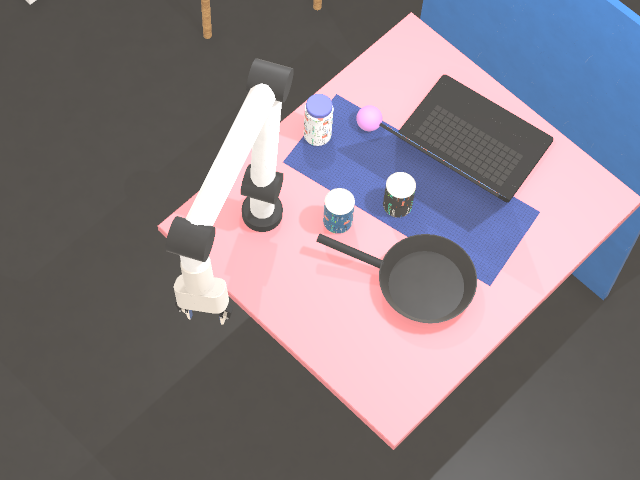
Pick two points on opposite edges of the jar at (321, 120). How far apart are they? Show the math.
True size ≈ 7.0 cm
Edge pixels: (304, 120), (332, 120)
Size in pixels = 332 - 304 = 28 px
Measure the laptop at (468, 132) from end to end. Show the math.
True size ≈ 33.8 cm
Edge pixels: (420, 103), (530, 170)
Size in pixels = √((530 - 420)² + (170 - 103)²) = 129 px
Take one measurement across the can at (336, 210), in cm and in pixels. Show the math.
True size ≈ 7.1 cm
Edge pixels: (324, 209), (353, 212)
Size in pixels = √((353 - 324)² + (212 - 209)²) = 29 px
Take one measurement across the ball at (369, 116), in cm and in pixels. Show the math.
True size ≈ 6.4 cm
Edge pixels: (369, 105), (369, 130)
Size in pixels = 130 - 105 = 25 px
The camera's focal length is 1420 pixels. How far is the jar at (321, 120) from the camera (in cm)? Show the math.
Distance = focal length · true size / size in pixels = 1420 · 7.0 / 28 = 355.0 cm
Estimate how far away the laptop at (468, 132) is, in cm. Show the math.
Distance = focal length · true size / size in pixels = 1420 · 33.8 / 129 = 372.1 cm
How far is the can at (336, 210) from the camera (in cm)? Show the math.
Distance = focal length · true size / size in pixels = 1420 · 7.1 / 29 = 347.7 cm
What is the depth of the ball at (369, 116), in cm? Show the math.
Distance = focal length · true size / size in pixels = 1420 · 6.4 / 25 = 363.5 cm
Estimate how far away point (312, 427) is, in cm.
405.2
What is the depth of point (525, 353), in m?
4.178
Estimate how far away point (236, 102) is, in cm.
453.4
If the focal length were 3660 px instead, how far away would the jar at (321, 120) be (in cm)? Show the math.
Distance = focal length · true size / size in pixels = 3660 · 7.0 / 28 = 915.0 cm
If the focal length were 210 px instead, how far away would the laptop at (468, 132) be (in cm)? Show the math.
Distance = focal length · true size / size in pixels = 210 · 33.8 / 129 = 55.0 cm
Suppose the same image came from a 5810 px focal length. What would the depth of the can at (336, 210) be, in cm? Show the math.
Distance = focal length · true size / size in pixels = 5810 · 7.1 / 29 = 1422.4 cm
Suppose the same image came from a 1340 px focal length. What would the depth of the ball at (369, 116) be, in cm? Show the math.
Distance = focal length · true size / size in pixels = 1340 · 6.4 / 25 = 343.0 cm
